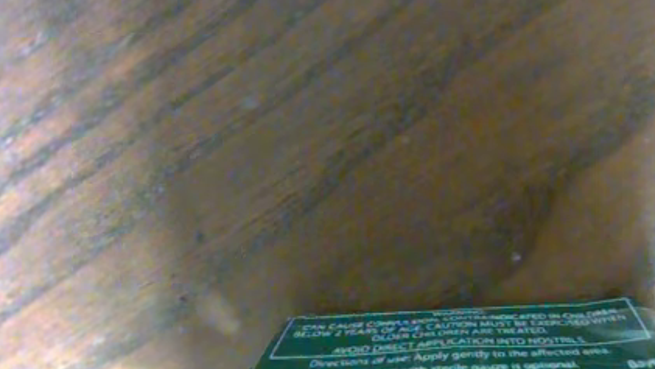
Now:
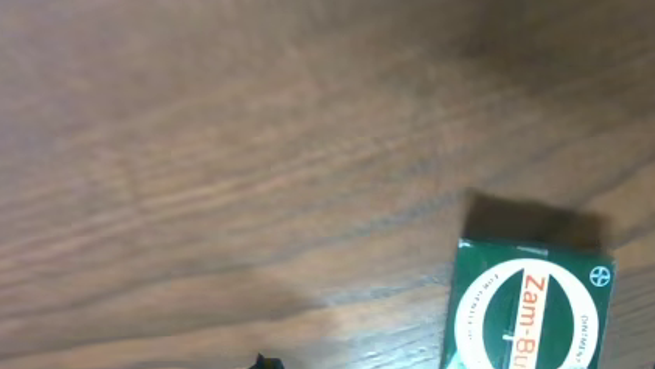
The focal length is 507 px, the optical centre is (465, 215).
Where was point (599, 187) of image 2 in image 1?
[593, 140]
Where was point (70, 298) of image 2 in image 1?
out of view
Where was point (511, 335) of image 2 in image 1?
out of view
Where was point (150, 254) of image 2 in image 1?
out of view
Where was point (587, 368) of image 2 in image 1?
out of view
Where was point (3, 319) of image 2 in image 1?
out of view
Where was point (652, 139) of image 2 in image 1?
out of view
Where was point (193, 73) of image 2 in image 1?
out of view
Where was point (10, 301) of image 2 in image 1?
out of view
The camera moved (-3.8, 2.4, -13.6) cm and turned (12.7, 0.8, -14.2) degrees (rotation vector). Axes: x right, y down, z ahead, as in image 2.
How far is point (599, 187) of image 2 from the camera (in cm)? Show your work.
In image 1: (593, 140)
Lens distortion: small
With the camera's turn undone = (593, 140) rotated by (-12.7, -0.8, 14.2) degrees = (586, 285)
Parallax in y = 285 - 187 = 98 px
Pixels from centre = 285 - 215 = 70 px
Depth = (focal length * move down - pixels from centre * move ahead) / parallax = (507 * 2.4 - 70 * (-13.6)) / 98 = (1216.8 - (-952)) / 98 = 2168.8 / 98 = 22.1 cm
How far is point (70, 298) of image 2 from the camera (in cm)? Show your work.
In image 1: out of view, so can't triangulate
Depth by eye ~ 23.6 cm
